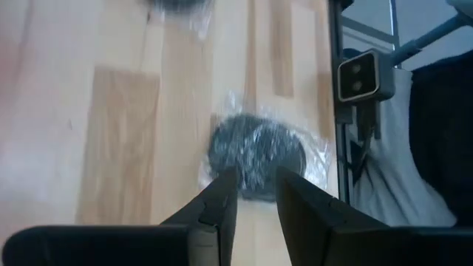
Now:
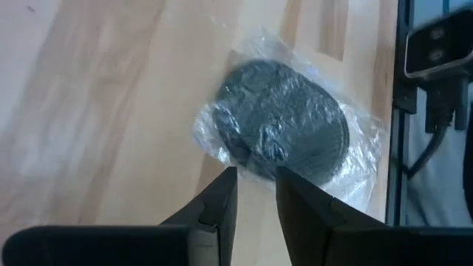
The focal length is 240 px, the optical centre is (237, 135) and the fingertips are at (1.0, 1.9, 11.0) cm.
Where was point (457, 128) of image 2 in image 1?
[376, 138]
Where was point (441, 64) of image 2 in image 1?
[361, 94]
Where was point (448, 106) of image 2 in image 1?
[369, 121]
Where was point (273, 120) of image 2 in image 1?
[250, 161]
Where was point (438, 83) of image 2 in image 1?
[362, 105]
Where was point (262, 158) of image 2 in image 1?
[247, 191]
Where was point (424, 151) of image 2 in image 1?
[359, 153]
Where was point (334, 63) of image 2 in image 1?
[287, 101]
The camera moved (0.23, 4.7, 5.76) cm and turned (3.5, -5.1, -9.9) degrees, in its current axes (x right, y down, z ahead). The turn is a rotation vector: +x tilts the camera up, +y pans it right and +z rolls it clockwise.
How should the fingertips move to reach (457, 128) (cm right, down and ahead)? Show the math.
Match in image 1: (376, 138)
Lens distortion: small
Without the rotation = (376, 138) rotated by (-3.5, 5.1, 9.9) degrees = (403, 181)
Disparity in x = 403 - 457 = -54 px
Pixels from centre = 403 - 237 = 166 px
Depth = (focal length * move right - pixels from centre * move ahead) / disparity = (240 * 0.23 - 166 * 5.76) / (-54) = (55.2 - 956.16) / (-54) = -900.96 / (-54) = 16.7 cm
Right of the camera: about 15.5 cm
Down from the camera: about -0.5 cm
From the fingertips = (right, down, depth) - fingertips = (15.5, -0.5, 16.7) - (1.0, 1.9, 11.0) = (14.5, -2.4, 5.7) cm
If I closed now, would that point be between the fingertips? no
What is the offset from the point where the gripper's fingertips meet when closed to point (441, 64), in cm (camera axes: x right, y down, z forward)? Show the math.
Match in image 1: (361, 94)
Lens distortion: small
Without the rotation = (361, 94) rotated by (-3.5, 5.1, 9.9) degrees = (393, 132)
Disparity in y = 132 - 64 = 68 px
Pixels from centre = 132 - 135 = -3 px
Depth = (focal length * move down - pixels from centre * move ahead) / disparity = (240 * 4.7 - (-3) * 5.76) / 68 = (1128 - (-17.28)) / 68 = 1145.28 / 68 = 16.8 cm
Right of the camera = (x - centre x) * depth / focal length = (441 - 237) * 16.8 / 240 = 14.3 cm
Down from the camera = (y - centre y) * depth / focal length = (64 - 135) * 16.8 / 240 = -5.0 cm
From the fingertips = (right, down, depth) - fingertips = (14.3, -5.0, 16.8) - (1.0, 1.9, 11.0) = (13.3, -6.9, 5.8) cm
If I closed now, would that point be between the fingertips? no
